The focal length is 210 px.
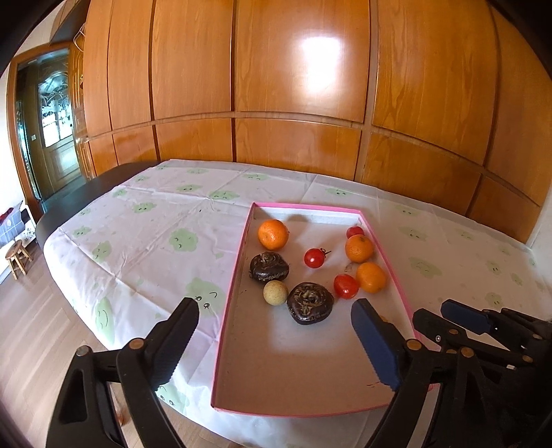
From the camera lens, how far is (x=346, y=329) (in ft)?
0.654

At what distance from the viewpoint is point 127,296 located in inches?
8.55

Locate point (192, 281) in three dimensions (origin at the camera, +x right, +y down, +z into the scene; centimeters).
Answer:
(-10.2, 5.2, 24.8)

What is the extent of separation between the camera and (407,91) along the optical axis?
0.347 m

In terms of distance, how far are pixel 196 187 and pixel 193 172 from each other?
119mm

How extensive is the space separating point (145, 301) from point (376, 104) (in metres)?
0.614

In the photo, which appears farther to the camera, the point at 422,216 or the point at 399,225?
the point at 422,216

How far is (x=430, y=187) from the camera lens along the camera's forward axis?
464mm

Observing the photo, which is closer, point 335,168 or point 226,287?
point 226,287

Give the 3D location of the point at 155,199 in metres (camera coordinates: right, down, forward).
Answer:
(-0.278, -0.094, 0.432)

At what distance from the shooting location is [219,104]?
542mm

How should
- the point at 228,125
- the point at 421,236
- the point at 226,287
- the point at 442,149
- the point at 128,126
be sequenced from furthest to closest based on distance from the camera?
1. the point at 128,126
2. the point at 228,125
3. the point at 442,149
4. the point at 421,236
5. the point at 226,287

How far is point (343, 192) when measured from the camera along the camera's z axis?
1.541 ft

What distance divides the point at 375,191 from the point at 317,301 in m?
0.408

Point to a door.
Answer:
(56, 124)

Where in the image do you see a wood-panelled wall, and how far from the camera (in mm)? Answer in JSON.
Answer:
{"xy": [309, 86], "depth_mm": 436}

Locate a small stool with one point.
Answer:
[17, 258]

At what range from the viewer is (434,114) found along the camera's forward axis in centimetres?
34.9

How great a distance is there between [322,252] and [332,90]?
43.6 cm

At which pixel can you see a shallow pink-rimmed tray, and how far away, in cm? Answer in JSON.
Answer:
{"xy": [233, 294], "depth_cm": 20.9}

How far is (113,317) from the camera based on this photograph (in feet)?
0.633
